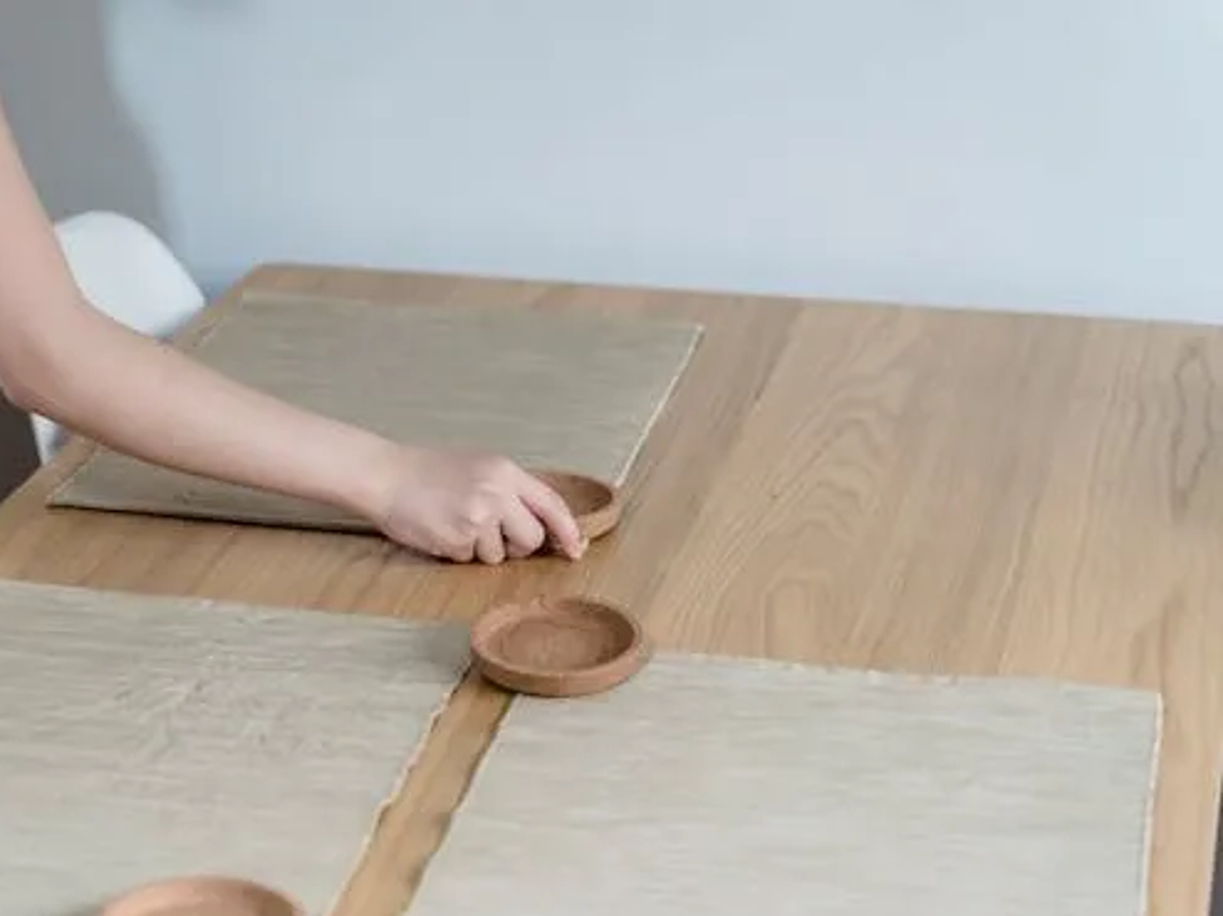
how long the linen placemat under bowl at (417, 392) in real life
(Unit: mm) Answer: 451 millimeters.
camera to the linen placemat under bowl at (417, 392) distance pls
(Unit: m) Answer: 2.593 meters.
